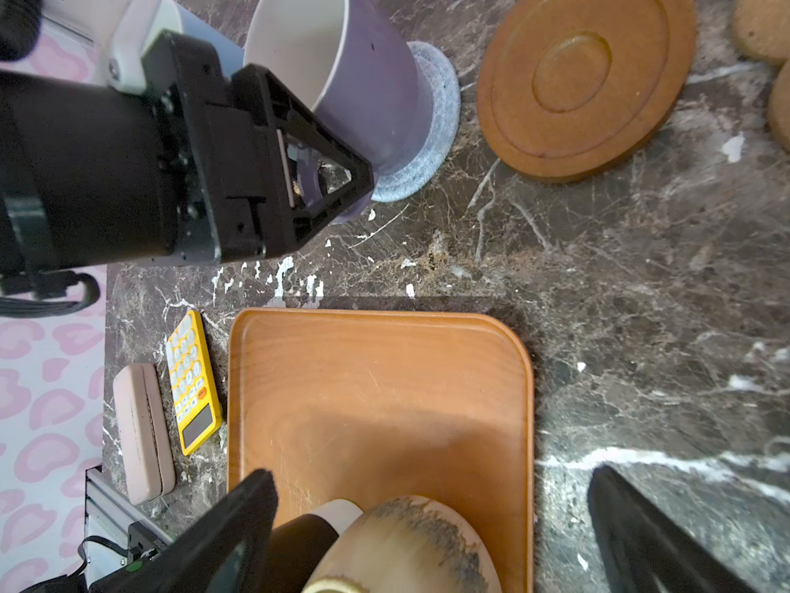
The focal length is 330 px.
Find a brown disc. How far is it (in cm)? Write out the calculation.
Position in the image: (585, 64)
Edges: (478, 91), (679, 91)
Size in the image = 679 - 478 = 201 px
True size ≈ 10.4 cm
Distance from the camera = focal length × true size / size in the image = 330 × 10.4 / 201 = 17.1 cm
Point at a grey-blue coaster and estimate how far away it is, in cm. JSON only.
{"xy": [401, 184], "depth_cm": 24.4}
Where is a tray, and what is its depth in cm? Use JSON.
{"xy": [381, 404], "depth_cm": 25.3}
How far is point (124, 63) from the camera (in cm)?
11.2
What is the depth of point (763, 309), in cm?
14.8
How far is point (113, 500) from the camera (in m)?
0.538
